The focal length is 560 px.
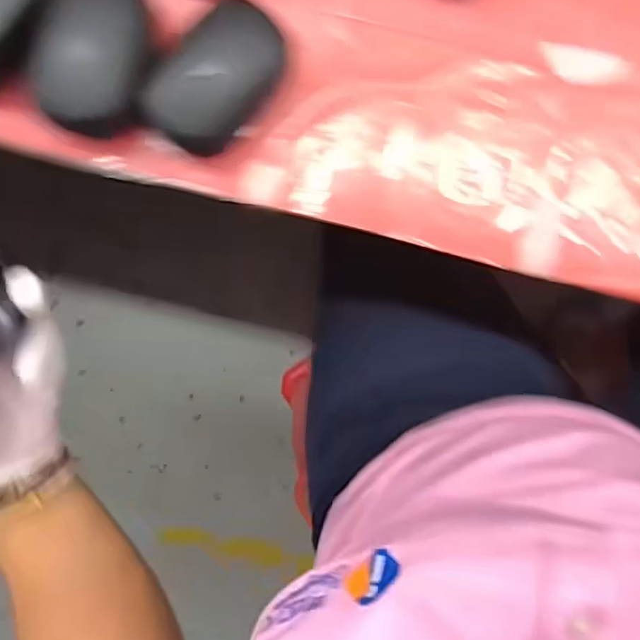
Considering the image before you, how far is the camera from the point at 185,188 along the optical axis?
312 mm

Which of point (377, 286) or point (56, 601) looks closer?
point (56, 601)

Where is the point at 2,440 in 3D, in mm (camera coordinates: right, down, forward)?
(-178, 64, 335)

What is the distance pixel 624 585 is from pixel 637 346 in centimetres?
59.6

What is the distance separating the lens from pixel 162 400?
42.54 inches

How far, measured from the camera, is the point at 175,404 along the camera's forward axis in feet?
3.542

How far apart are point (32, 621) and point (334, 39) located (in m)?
0.373

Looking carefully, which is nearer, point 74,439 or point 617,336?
point 617,336

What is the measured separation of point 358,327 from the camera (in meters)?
0.550

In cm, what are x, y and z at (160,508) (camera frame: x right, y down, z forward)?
(-28.3, 32.5, 107.6)

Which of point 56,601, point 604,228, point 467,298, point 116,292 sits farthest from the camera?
point 116,292

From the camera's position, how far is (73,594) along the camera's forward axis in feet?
1.175

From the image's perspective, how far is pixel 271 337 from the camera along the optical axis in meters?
1.051

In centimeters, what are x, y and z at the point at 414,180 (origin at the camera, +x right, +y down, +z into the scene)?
(5.5, -8.3, 31.4)

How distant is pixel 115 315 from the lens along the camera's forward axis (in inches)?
41.20

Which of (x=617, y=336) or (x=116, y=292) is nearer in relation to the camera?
(x=617, y=336)

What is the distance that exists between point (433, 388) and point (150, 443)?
70.8cm

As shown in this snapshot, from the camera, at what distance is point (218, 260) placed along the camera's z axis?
101.2 cm

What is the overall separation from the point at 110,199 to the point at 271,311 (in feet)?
1.114

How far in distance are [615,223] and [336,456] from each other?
0.324 meters

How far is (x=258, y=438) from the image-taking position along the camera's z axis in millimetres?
1079

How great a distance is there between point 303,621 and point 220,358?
2.712ft

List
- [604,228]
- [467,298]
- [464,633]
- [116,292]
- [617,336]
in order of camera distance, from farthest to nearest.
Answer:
[116,292] > [617,336] > [467,298] > [604,228] > [464,633]
